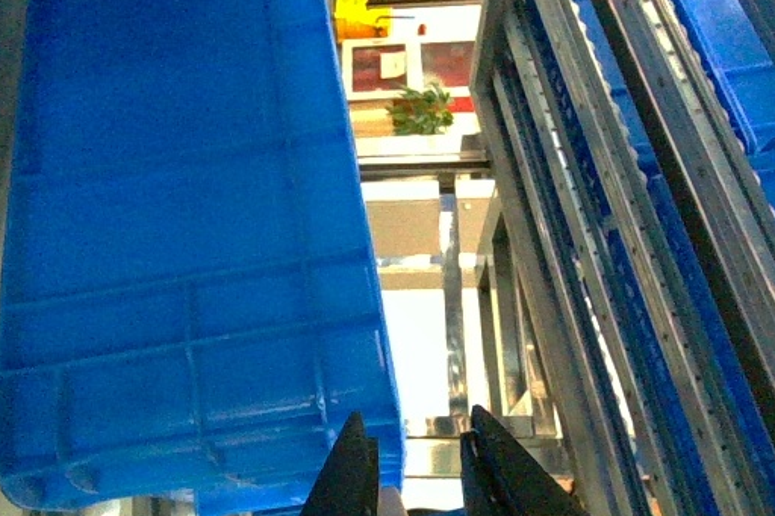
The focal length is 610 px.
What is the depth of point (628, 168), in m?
0.76
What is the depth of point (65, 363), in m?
0.23
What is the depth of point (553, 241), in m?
0.95
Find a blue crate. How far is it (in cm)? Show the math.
Position in the image: (192, 218)
Opposite edges: (8, 217), (365, 217)
Size in the image = 365 - 8 = 357 px
True size ≈ 15.1 cm
Distance = focal length × true size / size in the image = 610 × 15.1 / 357 = 25.8 cm
